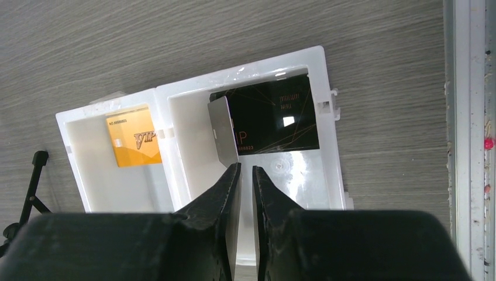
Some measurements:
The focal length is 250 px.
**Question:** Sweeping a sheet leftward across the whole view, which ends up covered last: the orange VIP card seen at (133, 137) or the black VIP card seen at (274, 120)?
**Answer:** the orange VIP card

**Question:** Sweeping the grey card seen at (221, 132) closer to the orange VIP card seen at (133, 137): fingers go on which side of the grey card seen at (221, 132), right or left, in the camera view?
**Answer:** right

